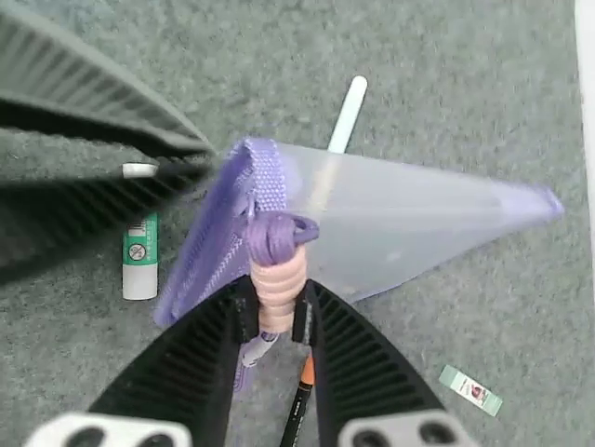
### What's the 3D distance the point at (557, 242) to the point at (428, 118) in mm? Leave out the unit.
174

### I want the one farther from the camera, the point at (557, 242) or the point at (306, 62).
point at (557, 242)

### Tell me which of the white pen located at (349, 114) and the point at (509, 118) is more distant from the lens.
point at (509, 118)

